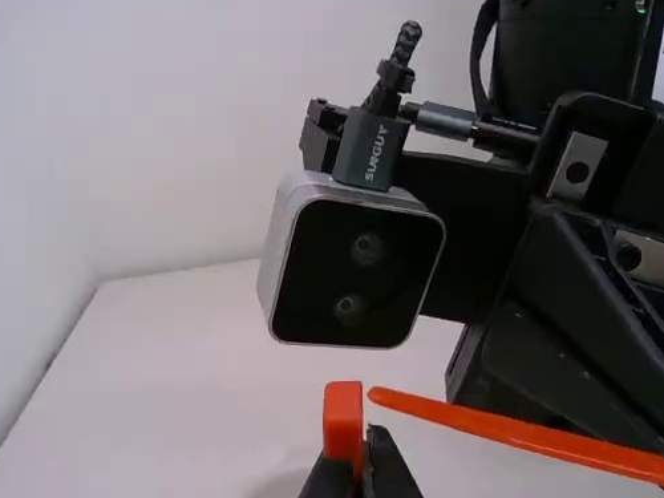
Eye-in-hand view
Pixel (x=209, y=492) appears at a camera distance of 48.0 cm.
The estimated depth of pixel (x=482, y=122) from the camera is 17.0 cm.
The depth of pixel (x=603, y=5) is 18.0 cm.
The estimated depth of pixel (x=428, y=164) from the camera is 14.2 cm.
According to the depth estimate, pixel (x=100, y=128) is 85.4 cm from the camera.
